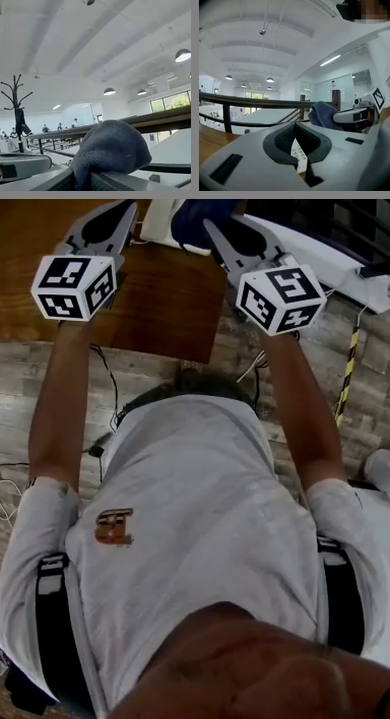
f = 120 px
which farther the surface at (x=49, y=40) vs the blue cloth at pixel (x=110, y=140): the surface at (x=49, y=40)
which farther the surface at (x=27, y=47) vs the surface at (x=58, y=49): the surface at (x=58, y=49)
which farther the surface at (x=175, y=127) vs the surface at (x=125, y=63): the surface at (x=125, y=63)
